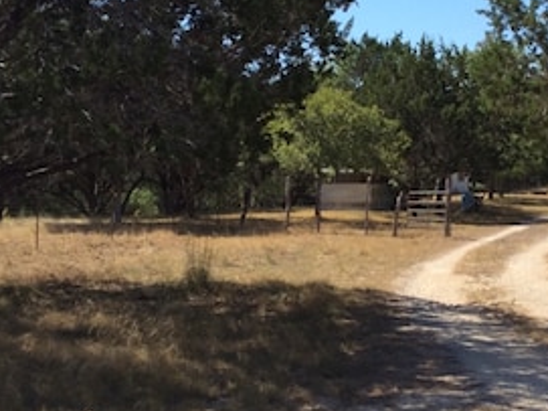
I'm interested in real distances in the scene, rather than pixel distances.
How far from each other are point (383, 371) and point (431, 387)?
3.75 feet

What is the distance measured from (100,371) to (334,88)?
51.3 metres

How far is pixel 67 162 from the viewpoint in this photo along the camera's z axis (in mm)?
15871

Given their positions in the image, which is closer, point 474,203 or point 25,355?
point 25,355

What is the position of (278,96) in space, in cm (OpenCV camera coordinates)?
(7, -178, 1611)

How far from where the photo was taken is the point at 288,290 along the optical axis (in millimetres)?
19278

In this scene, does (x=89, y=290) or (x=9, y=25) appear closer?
(x=9, y=25)

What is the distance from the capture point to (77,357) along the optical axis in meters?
11.8

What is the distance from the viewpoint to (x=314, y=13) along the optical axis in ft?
50.7

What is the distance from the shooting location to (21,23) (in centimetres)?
1380

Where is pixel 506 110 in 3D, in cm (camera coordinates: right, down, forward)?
(503, -206, 2135)

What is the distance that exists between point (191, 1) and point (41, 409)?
7366 mm

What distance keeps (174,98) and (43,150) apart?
2.15 metres

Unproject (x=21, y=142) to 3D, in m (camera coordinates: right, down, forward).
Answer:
(-3.63, -0.91, 14.42)

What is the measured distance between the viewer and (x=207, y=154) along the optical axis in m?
14.8

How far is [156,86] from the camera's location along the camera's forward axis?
14215mm

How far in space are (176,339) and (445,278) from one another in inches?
406

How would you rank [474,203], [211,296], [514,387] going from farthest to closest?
[474,203], [211,296], [514,387]

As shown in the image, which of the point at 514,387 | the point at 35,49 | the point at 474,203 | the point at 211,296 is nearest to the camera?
the point at 514,387

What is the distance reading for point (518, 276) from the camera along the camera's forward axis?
22532mm

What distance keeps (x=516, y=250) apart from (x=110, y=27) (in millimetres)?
19198

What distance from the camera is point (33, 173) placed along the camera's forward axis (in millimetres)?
16241

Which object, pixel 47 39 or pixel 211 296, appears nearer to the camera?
pixel 47 39
